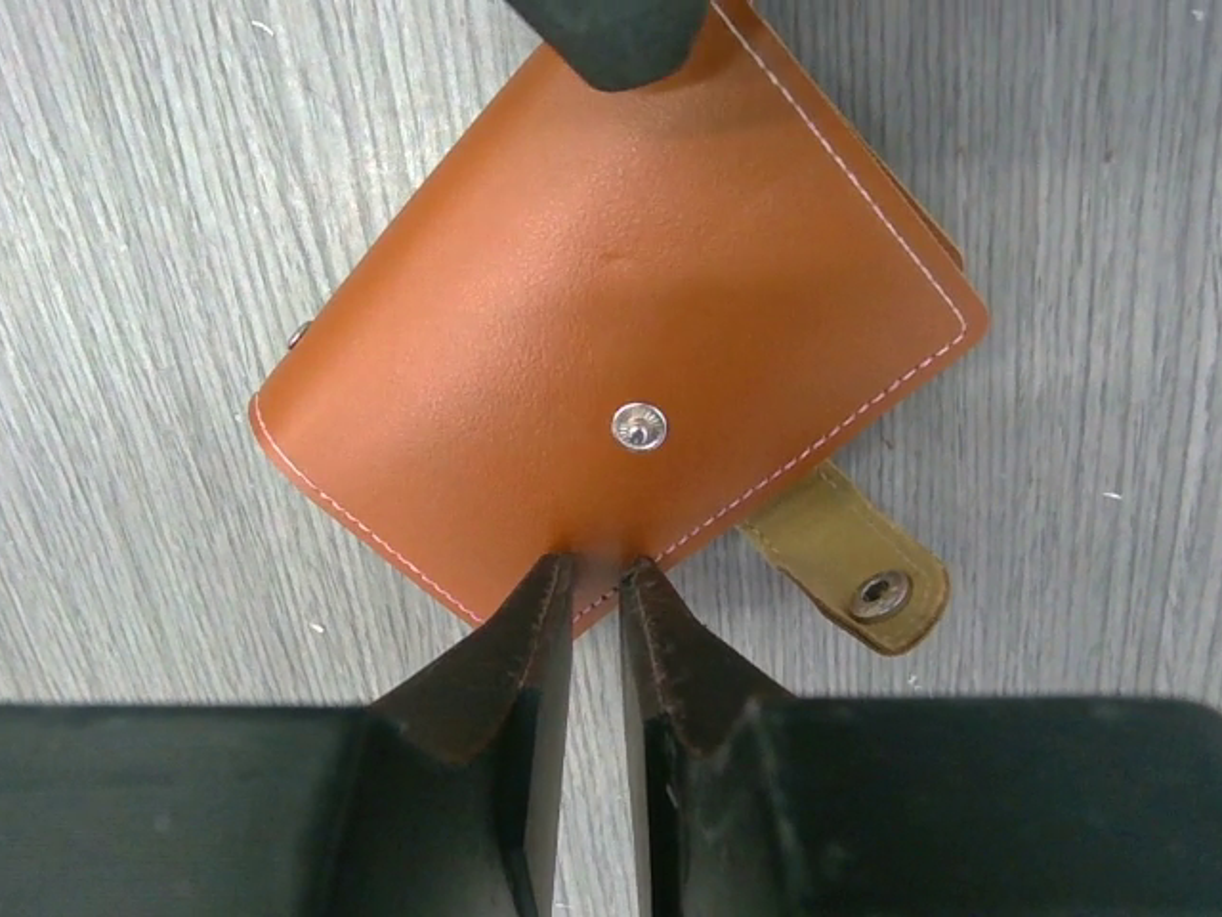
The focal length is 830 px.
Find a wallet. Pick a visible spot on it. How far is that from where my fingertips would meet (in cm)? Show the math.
Where the fingertips would meet: at (590, 569), depth ≈ 14.9 cm
Wallet: at (659, 291), depth ≈ 12.1 cm
Forward = object depth − fingertip depth = 12.1 − 14.9 = -2.8 cm
Right of the fingertips ≈ 1.1 cm
Down from the fingertips ≈ -4.4 cm
Distance = √(forward² + right² + down²) = √((-2.8)² + 1.1² + (-4.4)²) = 5.3 cm
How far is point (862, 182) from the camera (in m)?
0.114
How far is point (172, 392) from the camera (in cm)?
16.0
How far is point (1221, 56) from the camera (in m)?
0.126
